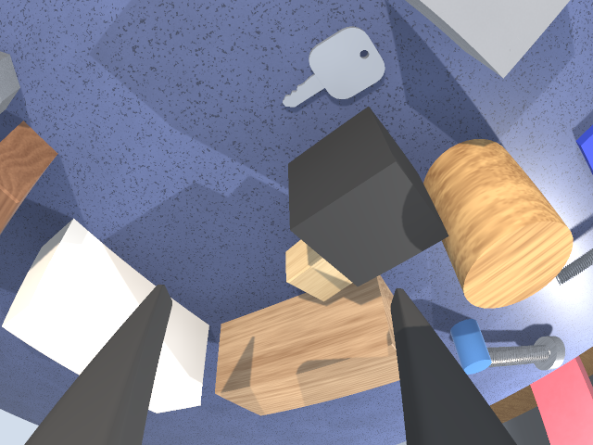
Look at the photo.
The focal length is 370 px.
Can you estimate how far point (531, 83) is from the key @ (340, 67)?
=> 10.0 cm
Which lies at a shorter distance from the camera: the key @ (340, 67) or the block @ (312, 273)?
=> the key
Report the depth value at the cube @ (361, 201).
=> 13.5 cm
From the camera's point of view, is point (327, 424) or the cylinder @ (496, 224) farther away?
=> point (327, 424)
